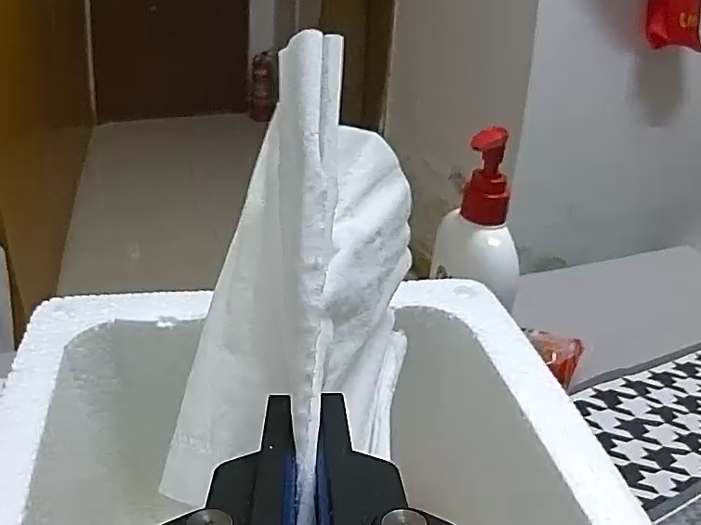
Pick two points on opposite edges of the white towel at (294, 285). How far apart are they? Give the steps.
True size ≈ 4.7 cm
Opposite edges: (223, 265), (394, 313)
Size in the image = √((394 − 223)² + (313 − 265)²) = 178 px
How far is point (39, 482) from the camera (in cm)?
13.6
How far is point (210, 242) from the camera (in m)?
2.203
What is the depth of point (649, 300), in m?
0.513
